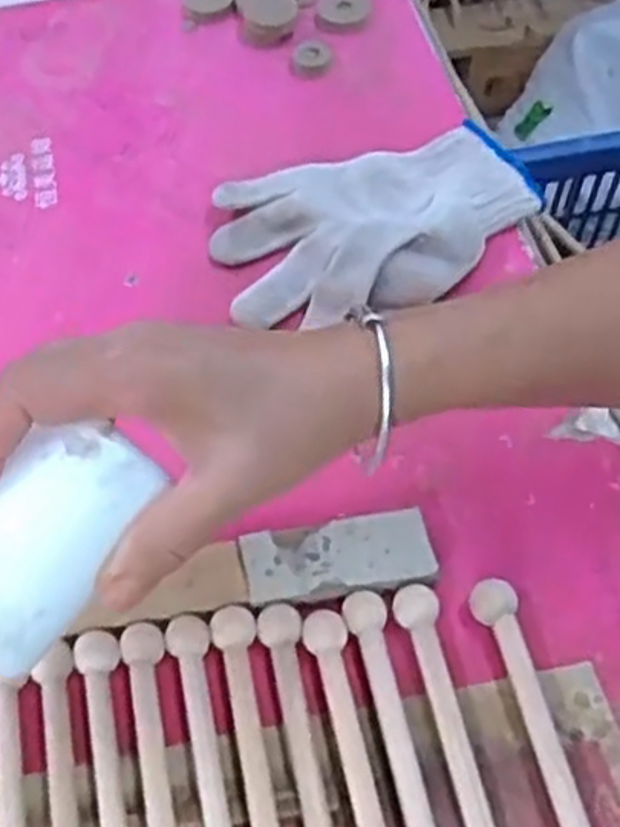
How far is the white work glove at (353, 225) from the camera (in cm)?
53.7
